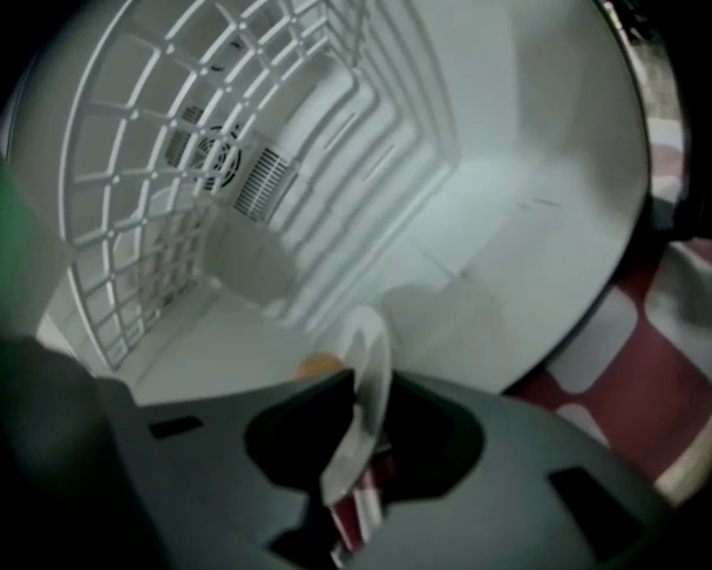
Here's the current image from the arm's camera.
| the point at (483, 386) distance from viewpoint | 7.2 centimeters |
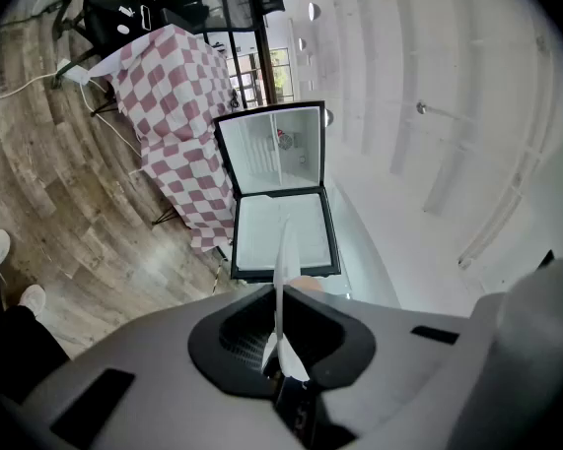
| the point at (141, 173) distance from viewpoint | 79.0 centimeters |
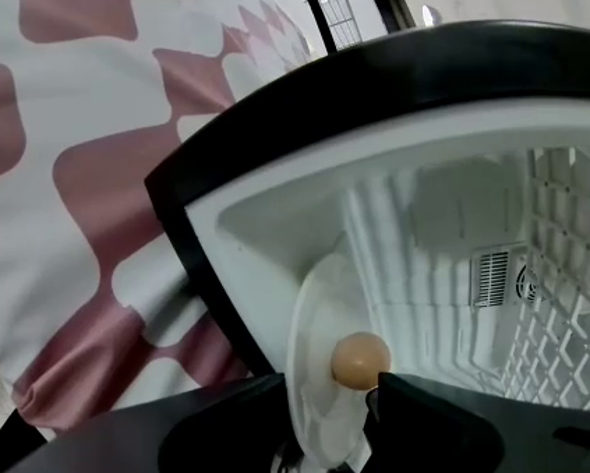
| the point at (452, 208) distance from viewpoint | 20.2 centimeters |
